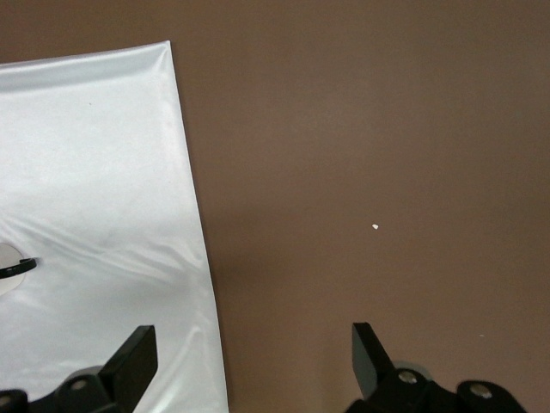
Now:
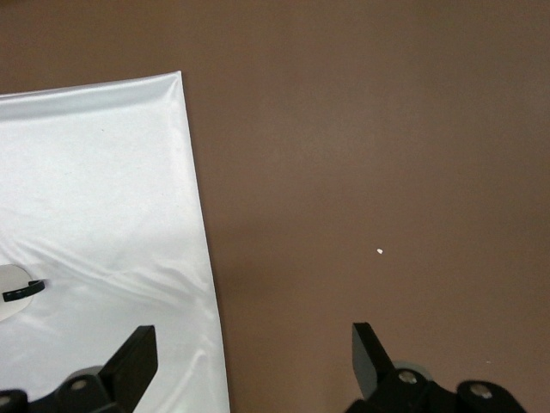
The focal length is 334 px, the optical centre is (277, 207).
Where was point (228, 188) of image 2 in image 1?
[221, 164]
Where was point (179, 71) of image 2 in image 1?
[167, 41]
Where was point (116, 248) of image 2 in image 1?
[108, 225]
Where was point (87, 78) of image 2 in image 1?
[71, 49]
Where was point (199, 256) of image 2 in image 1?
[193, 233]
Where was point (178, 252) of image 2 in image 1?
[171, 229]
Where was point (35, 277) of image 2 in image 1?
[26, 255]
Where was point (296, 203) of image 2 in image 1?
[291, 178]
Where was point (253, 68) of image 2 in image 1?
[245, 37]
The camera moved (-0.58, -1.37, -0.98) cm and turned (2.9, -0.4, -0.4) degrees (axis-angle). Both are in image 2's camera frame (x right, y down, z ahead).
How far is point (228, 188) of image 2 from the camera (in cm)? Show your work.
In image 1: (221, 164)
Lens distortion: small
Corrected for the turn = (221, 164) rotated by (-2.9, 0.4, 0.4) degrees = (224, 181)
Parallax in y = 181 − 188 = -7 px, too small to triangulate
Depth ≈ 58.1 cm
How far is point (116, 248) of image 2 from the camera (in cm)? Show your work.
In image 1: (108, 225)
Lens distortion: small
Corrected for the turn = (108, 225) rotated by (-2.9, 0.4, 0.4) degrees = (110, 241)
Parallax in y = 241 − 248 = -7 px, too small to triangulate
Depth ≈ 58.6 cm
